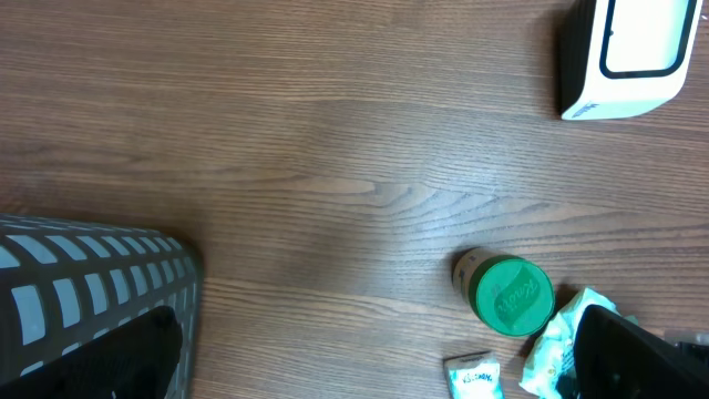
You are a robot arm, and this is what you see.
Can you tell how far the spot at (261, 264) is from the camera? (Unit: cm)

39.0

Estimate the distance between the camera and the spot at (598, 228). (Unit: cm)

37.8

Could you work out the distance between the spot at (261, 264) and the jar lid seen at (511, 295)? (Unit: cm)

24.9

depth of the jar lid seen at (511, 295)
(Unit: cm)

29.7

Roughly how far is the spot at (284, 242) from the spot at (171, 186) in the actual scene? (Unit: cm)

14.0

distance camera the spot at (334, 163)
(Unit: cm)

38.9

